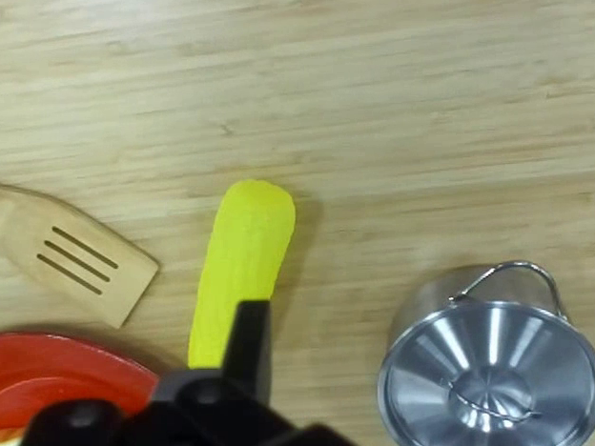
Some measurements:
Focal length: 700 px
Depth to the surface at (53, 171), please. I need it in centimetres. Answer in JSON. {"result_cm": 43.2}
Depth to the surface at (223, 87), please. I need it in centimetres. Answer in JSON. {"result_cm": 39.6}
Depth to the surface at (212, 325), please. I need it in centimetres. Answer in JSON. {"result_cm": 42.4}
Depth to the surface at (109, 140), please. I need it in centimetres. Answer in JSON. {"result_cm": 41.8}
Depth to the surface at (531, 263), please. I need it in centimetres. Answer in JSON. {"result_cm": 41.1}
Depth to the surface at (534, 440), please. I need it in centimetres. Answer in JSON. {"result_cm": 38.7}
